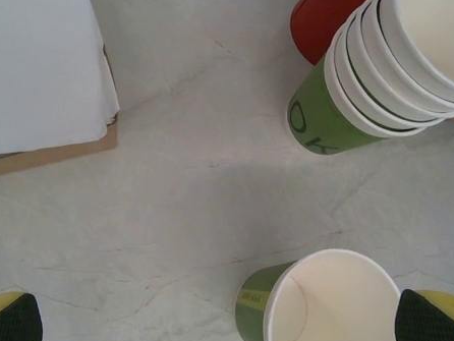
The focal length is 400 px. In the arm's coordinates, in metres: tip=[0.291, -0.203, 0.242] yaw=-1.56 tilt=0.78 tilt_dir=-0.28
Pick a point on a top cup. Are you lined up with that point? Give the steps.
Top cup: pixel (452, 17)
Spot straight below the gripper: (133, 290)
Gap right in the image ≈ 0.165 m
Gap up in the image ≈ 0.157 m
Image right, in the arm's axes = (cos(yaw), sin(yaw)) = (cos(-1.56), sin(-1.56)) = (0.011, -1.000)
Image up, in the arm's axes = (-sin(yaw), cos(yaw)) = (1.000, 0.011)
Move = gap right × image right + gap up × image up = 0.165 × (0.011, -1.000) + 0.157 × (1.000, 0.011) = (0.159, -0.163) m
New position = tip + move = (0.291, -0.203) + (0.159, -0.163) = (0.450, -0.366) m
Length of the move = √(0.159² + (-0.163)²) = 0.228 m
Lined up (within 0.02 m)? 0.228 ≥ 0.02, so no
